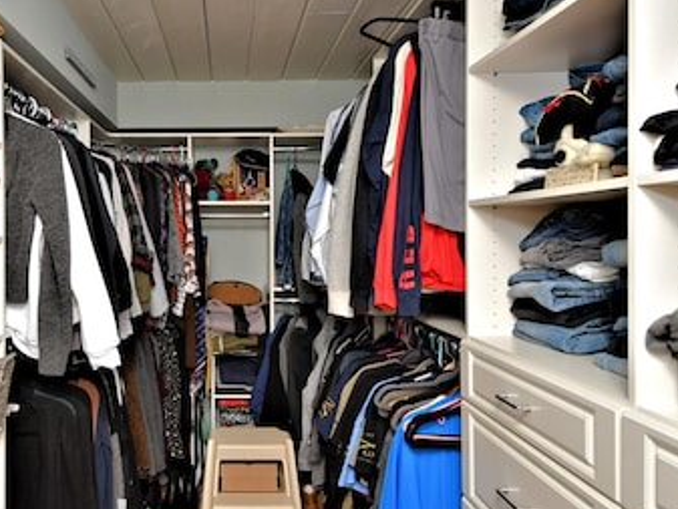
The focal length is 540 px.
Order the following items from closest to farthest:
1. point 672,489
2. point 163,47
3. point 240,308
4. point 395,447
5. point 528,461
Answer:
point 672,489
point 528,461
point 395,447
point 163,47
point 240,308

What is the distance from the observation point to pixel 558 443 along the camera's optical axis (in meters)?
1.11

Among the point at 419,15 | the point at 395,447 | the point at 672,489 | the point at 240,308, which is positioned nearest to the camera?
the point at 672,489

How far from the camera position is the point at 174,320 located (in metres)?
2.62

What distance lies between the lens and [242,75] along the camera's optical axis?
3017 mm

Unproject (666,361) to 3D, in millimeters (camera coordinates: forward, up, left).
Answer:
(979, -171, -511)

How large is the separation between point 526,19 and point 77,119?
1.75m

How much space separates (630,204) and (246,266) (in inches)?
102

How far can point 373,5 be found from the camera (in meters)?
2.15

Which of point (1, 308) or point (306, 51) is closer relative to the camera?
point (1, 308)

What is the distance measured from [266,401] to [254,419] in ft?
0.49

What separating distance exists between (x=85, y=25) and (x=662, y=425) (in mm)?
2314

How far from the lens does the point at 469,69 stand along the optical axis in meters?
1.51

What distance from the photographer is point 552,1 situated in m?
1.28

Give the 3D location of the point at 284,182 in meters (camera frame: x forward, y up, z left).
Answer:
(3.24, 0.44, 0.35)

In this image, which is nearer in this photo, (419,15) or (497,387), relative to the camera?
(497,387)

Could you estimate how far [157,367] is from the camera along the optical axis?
2.30 m

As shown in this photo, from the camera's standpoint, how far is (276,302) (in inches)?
119

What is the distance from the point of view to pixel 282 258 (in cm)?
298

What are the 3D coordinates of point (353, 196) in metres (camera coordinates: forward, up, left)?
(1.70, 0.18, -0.03)

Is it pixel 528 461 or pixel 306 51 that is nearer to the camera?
pixel 528 461

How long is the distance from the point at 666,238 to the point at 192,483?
90.8 inches

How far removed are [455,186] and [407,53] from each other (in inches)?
15.9
